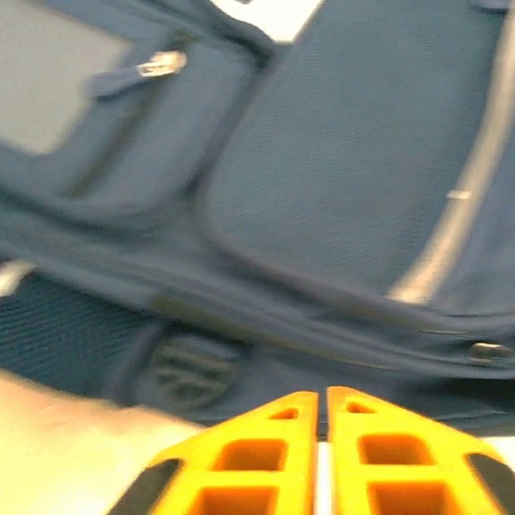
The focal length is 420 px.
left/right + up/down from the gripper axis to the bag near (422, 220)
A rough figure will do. The offset is 4 cm to the right and 1 cm up.
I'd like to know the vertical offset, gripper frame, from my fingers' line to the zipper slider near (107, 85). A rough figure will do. Estimate: 6 cm up.
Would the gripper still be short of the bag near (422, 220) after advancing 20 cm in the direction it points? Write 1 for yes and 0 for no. 0
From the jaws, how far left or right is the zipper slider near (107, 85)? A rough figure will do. It's 10 cm to the left.
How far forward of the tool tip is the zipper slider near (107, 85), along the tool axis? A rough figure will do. Roughly 15 cm.
